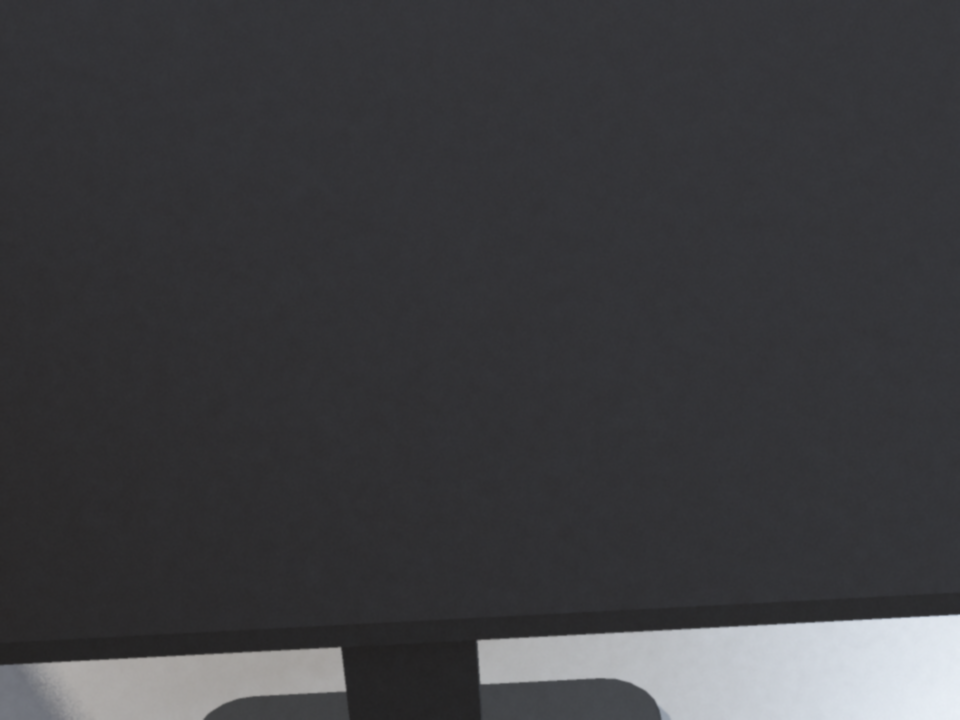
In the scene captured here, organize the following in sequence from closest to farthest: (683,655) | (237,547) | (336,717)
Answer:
(237,547)
(336,717)
(683,655)

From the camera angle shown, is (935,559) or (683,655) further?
(683,655)

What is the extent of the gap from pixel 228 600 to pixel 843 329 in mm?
254

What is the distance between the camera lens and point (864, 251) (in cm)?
46.0

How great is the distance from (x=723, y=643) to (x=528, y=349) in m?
0.275

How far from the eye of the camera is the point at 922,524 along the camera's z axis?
507 millimetres

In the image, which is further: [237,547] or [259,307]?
[237,547]

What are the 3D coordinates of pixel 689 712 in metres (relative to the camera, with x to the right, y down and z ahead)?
(0.100, 0.168, 0.632)

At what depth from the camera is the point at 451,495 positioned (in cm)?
49.9

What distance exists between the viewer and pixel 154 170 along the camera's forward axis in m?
0.444

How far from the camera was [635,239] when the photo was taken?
457mm

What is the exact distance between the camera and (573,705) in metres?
0.626

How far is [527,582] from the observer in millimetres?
515

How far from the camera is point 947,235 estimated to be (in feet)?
1.503

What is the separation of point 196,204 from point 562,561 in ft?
0.633

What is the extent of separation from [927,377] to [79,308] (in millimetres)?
304

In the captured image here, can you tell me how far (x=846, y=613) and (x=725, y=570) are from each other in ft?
0.177

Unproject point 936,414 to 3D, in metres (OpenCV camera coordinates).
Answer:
(0.168, 0.020, 0.487)

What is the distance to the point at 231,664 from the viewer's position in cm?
68.5

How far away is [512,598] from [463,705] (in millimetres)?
64

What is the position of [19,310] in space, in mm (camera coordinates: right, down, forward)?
(-161, -17, 465)

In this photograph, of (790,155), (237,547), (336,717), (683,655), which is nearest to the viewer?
(790,155)

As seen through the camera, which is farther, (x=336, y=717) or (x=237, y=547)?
(x=336, y=717)
